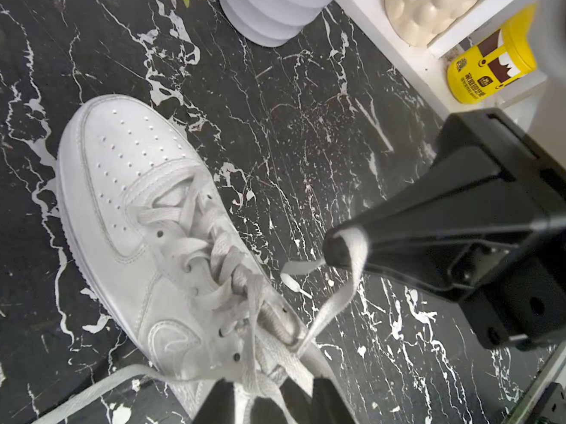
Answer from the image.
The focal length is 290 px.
**how far in front of the tool tip is the shoe, along the approach
a: 7.0 centimetres
b: 11.4 centimetres
c: 4.3 centimetres
d: 2.6 centimetres**
a

**Determine the left-right offset of the shoe from the fingertips.
a: 5.7 centimetres right
b: 5.7 centimetres left**
b

